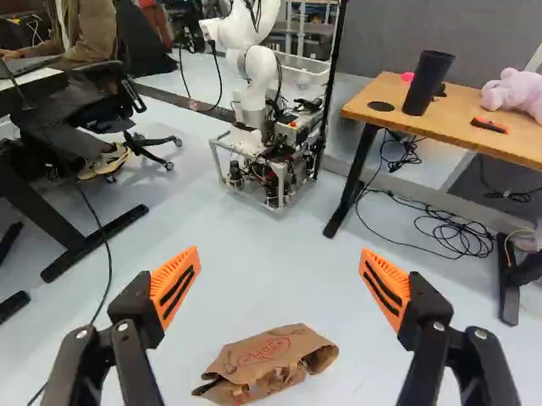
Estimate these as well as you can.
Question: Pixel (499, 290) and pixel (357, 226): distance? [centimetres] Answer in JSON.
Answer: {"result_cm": 72.0}

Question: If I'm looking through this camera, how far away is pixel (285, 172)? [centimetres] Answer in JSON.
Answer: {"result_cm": 101.4}

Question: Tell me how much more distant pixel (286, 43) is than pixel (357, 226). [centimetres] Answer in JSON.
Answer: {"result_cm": 170.3}

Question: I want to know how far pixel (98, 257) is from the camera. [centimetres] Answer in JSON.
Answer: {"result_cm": 107.5}

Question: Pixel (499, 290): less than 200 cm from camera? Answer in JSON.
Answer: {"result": true}

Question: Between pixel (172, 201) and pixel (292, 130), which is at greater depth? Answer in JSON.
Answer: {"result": "pixel (172, 201)"}

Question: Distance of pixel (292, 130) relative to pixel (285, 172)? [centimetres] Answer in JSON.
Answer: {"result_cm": 21.3}

